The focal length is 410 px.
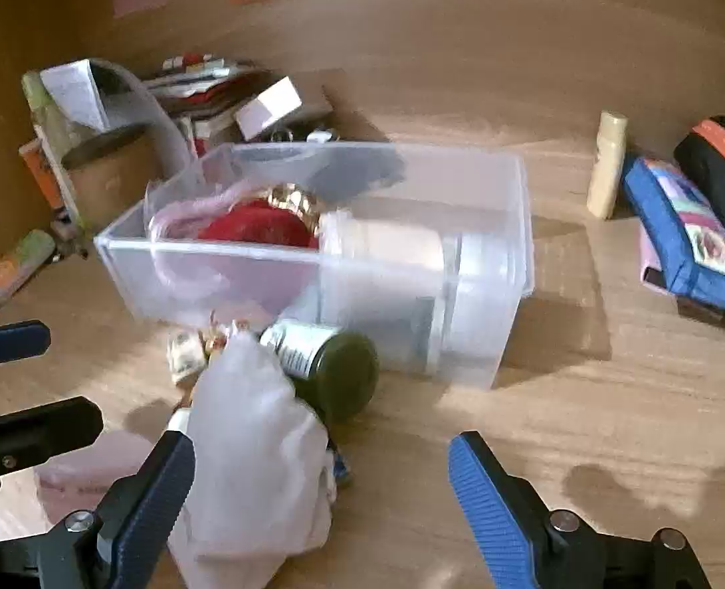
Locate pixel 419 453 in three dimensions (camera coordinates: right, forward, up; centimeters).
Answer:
(2.9, 18.6, -7.6)

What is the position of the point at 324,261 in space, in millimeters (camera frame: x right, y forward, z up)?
(-17, 187, 15)

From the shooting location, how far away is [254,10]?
356mm

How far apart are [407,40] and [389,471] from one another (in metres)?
0.38

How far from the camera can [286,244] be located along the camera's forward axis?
10.41 inches

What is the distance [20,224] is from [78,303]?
20.7cm

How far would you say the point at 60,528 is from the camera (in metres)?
0.06

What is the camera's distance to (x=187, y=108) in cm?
34.0

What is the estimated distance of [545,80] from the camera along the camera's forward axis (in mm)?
330

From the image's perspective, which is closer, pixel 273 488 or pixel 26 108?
pixel 273 488

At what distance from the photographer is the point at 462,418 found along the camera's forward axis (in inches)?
7.85

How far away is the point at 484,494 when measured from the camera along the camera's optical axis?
0.284ft

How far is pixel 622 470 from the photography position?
0.534ft

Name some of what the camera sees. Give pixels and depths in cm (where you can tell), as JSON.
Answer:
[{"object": "white cloth bag", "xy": [252, 471], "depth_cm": 12.3}, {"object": "wood-grain bench", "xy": [414, 568], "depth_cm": 14.1}, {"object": "dark green jar", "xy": [326, 363], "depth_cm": 17.3}, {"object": "blue pouch", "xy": [706, 238]}]

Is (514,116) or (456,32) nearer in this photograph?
(456,32)

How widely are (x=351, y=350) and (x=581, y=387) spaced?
0.14m

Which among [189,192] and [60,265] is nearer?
[189,192]

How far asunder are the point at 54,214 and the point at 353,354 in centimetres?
48.8
